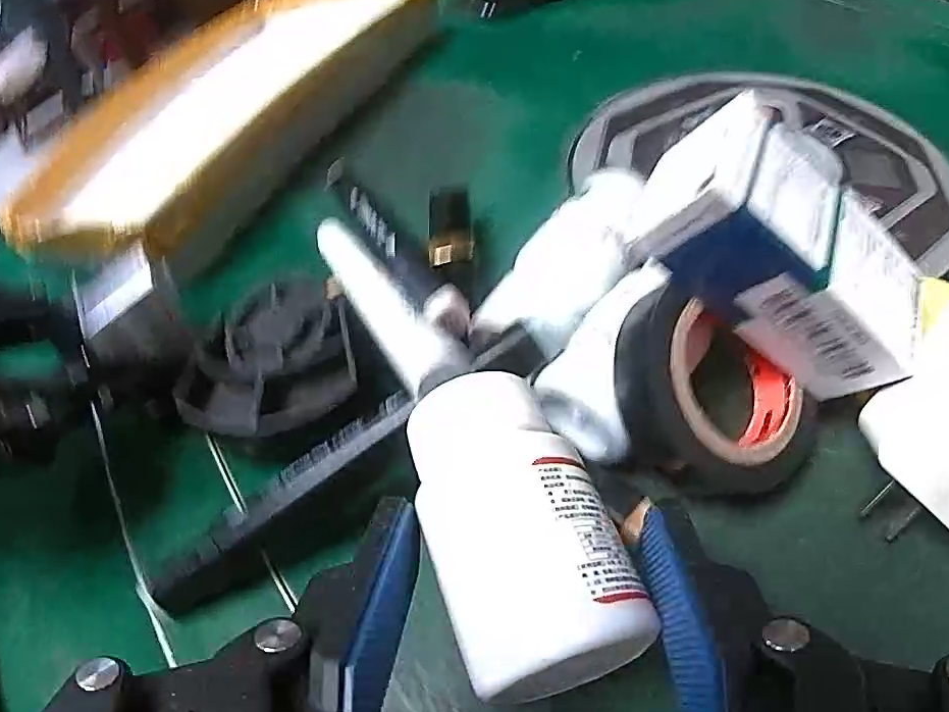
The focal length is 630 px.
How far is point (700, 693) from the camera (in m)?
0.073
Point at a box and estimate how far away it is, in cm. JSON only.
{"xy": [751, 217], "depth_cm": 13.3}
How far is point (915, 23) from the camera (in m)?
0.380
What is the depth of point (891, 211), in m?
0.237
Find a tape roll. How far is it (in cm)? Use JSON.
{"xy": [667, 338], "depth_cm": 15.6}
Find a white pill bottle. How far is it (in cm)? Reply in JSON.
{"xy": [547, 605], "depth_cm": 9.7}
